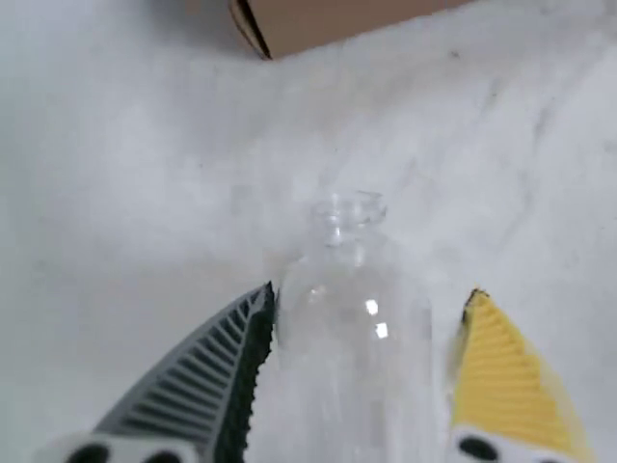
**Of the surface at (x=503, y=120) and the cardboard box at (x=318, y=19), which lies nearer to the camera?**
cardboard box at (x=318, y=19)

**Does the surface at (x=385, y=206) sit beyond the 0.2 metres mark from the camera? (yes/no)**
no

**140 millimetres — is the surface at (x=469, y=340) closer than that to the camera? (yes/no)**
yes

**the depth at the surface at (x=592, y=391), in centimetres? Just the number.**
15.2

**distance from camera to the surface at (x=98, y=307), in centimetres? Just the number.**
15.6

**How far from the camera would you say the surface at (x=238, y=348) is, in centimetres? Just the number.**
10.3

